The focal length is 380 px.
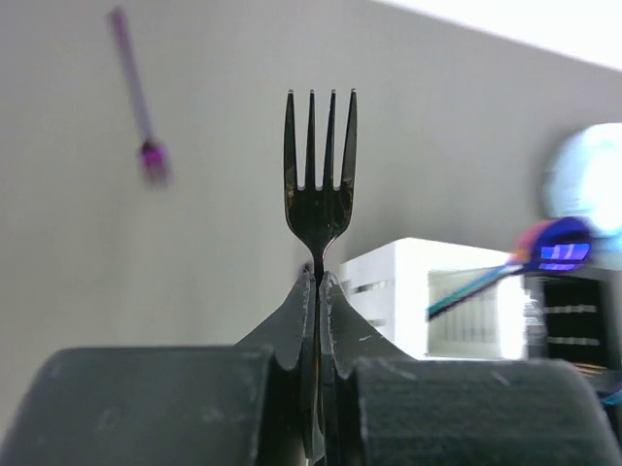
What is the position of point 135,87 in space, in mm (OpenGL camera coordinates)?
(-189, 153, -393)

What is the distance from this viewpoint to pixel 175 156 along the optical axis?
1.272 feet

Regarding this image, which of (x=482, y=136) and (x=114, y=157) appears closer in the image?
(x=114, y=157)

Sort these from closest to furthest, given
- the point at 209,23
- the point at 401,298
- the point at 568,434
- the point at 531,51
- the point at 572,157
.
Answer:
the point at 568,434, the point at 401,298, the point at 209,23, the point at 572,157, the point at 531,51

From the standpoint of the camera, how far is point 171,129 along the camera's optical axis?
393 millimetres

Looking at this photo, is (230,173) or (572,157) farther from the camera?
(572,157)

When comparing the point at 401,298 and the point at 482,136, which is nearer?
the point at 401,298

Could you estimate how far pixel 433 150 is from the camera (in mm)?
479

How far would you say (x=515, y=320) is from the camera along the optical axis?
0.299 metres

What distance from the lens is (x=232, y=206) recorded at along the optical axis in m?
0.392

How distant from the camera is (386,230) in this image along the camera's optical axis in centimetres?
43.4

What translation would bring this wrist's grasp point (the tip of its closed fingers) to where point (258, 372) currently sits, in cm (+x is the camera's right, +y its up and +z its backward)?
(-0.6, 0.6, 11.4)

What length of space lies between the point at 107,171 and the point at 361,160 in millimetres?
269

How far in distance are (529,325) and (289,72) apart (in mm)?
364

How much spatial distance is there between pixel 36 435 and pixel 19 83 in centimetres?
45.5

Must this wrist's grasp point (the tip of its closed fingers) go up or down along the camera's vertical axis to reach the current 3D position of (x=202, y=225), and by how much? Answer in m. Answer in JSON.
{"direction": "up", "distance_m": 0.027}

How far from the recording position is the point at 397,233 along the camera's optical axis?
437 mm

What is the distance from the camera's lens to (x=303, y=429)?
6.7 cm

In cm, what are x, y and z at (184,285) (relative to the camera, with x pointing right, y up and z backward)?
(-12.6, -5.0, -36.1)

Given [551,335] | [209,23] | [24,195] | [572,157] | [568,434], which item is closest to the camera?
[568,434]

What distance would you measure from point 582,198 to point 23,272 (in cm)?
58.4

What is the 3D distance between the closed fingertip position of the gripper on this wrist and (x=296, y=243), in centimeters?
25.3

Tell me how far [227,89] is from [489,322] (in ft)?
1.159

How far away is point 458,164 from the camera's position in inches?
19.10

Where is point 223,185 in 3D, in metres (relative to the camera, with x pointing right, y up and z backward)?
(-0.097, 0.050, -0.394)

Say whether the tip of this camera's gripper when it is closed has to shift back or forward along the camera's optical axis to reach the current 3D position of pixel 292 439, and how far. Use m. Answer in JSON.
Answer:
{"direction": "back", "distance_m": 0.088}

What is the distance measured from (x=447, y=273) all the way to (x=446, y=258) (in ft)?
0.135
